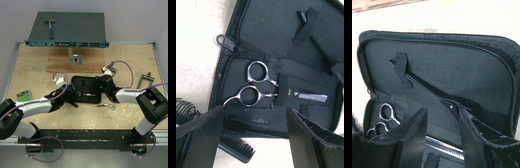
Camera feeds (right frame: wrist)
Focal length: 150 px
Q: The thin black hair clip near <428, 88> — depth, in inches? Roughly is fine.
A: ~7 in
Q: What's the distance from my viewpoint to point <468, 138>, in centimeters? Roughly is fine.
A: ~9 cm
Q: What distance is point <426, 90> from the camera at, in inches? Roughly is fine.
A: ~7 in
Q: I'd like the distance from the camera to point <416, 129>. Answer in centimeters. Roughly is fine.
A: ~9 cm
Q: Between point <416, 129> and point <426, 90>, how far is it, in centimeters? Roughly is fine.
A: ~8 cm
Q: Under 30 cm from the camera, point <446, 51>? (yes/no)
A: yes
